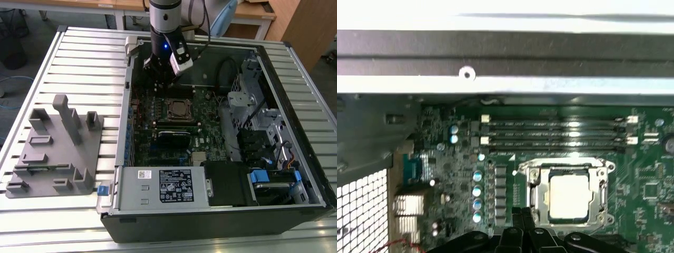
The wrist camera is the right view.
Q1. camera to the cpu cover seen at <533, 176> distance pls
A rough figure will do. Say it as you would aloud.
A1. twenty-one centimetres

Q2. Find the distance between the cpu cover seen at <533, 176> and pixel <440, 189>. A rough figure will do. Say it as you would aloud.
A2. nine centimetres

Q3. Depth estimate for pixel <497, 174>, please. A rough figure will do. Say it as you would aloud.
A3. twenty-one centimetres

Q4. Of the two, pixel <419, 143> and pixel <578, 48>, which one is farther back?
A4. pixel <419, 143>

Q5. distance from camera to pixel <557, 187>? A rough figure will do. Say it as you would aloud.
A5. twenty-one centimetres

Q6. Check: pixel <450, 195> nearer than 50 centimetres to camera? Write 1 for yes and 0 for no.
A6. 1

